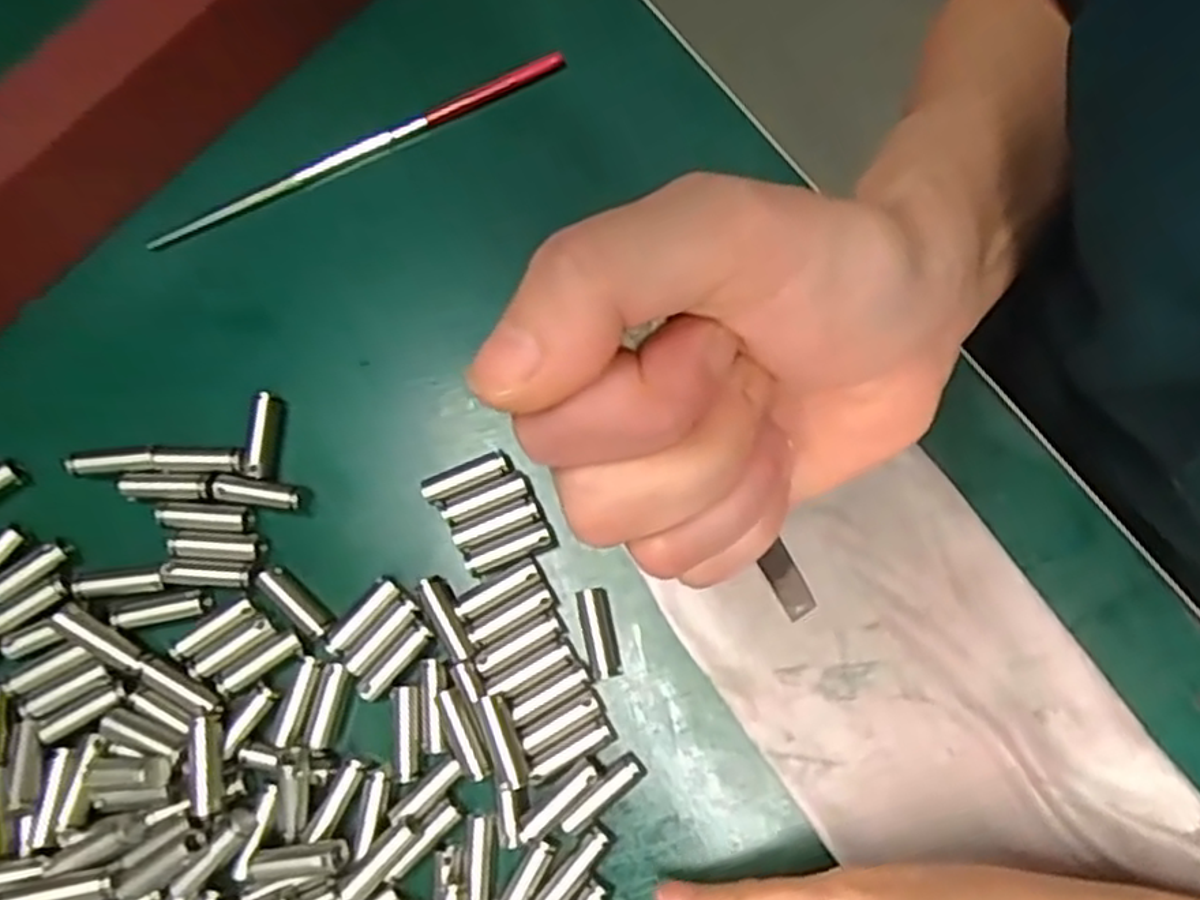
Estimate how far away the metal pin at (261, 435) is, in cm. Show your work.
Opposite edges: (270, 392), (256, 479)
Real size ~ 2.5 cm
Size in the image = sqrt((270 - 256)**2 + (479 - 392)**2) = 88 px
Focal length ~ 880 px
Depth = focal length * real size / size in the image = 880 * 2.5 / 88 = 25.0 cm
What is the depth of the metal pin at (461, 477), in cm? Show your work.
Opposite edges: (422, 495), (509, 458)
Real size ~ 2.7 cm
Size in the image = sqrt((509 - 422)**2 + (495 - 458)**2) = 95 px
Depth = focal length * real size / size in the image = 880 * 2.7 / 95 = 25.0 cm
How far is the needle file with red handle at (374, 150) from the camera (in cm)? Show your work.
Opposite edges: (150, 250), (564, 58)
Real size ~ 14.1 cm
Size in the image = sqrt((564 - 150)**2 + (250 - 58)**2) = 456 px
Depth = focal length * real size / size in the image = 880 * 14.1 / 456 = 27.2 cm
